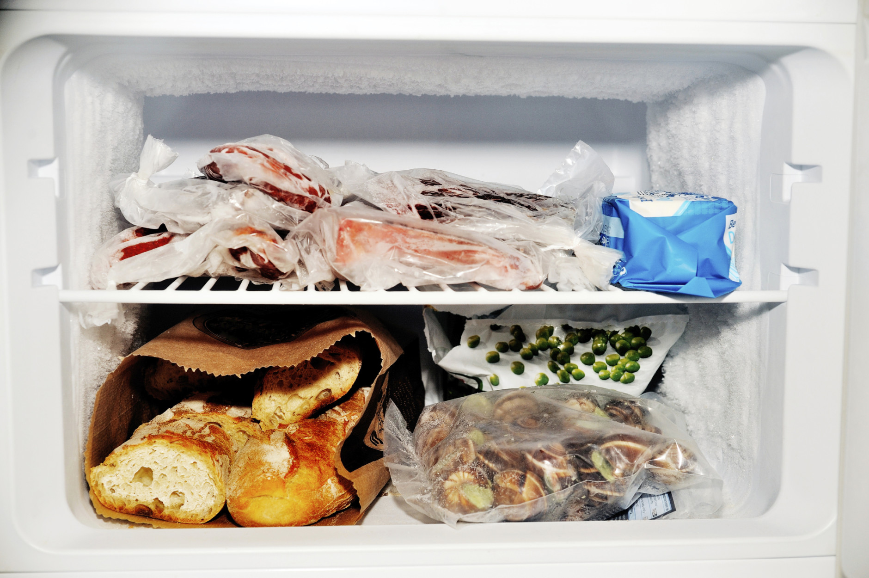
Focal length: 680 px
Tell me if the snail shell at column 519, row 494 would slide into a 20mm opening without touching the sides. Write 1 for yes and 0 for no.
Answer:
0
Tell me the width of the blue plastic package in the real world. [millimeters] Tell me briefly.
Answer:
The blue plastic package: about 88mm.
Could you tell me how long the white shelf frame is in the real world? [millimeters] Tell me briefly.
Answer:
Around 440mm long.
From where this photo was taken, how far away is the white shelf frame? [millimeters] Tell me briefly.
Answer:
About 407mm from the camera.
Need depth of the snail shell at column 519, row 494 from the camera. [millimeters] Answer in a sentence.
Answer:
It's about 440mm away.
